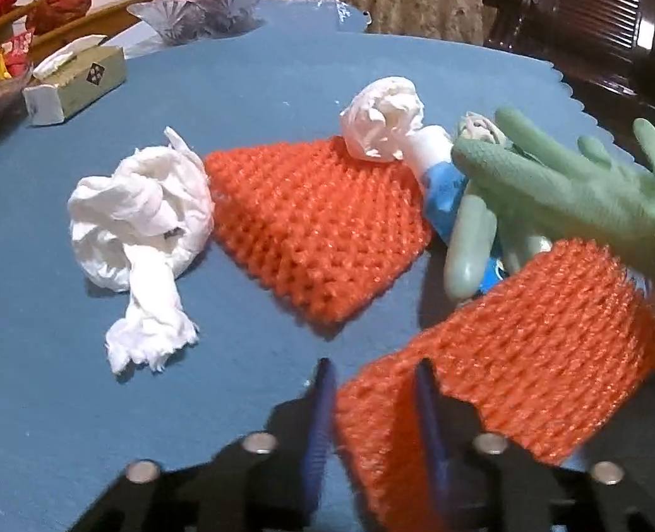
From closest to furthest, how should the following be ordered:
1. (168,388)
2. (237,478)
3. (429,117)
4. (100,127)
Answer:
(237,478) < (168,388) < (429,117) < (100,127)

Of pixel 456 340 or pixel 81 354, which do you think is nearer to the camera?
pixel 456 340

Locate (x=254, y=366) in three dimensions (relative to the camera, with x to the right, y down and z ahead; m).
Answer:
(-0.029, 0.039, 0.146)

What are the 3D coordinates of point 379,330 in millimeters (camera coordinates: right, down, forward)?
(21, 26, 156)

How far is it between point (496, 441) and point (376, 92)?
0.174 m

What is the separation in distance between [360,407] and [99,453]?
0.104 metres

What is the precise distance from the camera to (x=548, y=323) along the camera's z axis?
4.69 inches

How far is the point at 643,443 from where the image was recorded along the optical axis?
0.351 ft

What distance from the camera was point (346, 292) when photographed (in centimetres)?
14.2

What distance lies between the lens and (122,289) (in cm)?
17.2

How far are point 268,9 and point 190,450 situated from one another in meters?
0.902

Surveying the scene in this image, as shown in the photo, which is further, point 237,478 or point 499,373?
point 499,373

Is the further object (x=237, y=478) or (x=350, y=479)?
(x=350, y=479)

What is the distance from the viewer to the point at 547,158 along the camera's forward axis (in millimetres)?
149

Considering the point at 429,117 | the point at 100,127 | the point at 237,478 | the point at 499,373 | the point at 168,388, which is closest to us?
the point at 237,478

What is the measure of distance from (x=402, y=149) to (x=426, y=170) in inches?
0.90

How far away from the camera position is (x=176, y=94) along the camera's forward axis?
35.9 centimetres

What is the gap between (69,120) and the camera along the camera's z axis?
1.171 ft

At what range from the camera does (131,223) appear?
6.02 inches

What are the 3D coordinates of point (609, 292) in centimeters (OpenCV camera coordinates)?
(10.7, 0.9, 12.0)

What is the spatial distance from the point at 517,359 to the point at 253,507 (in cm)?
9.5

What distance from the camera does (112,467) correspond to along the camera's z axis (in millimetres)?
116

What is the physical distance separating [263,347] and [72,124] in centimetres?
38.1
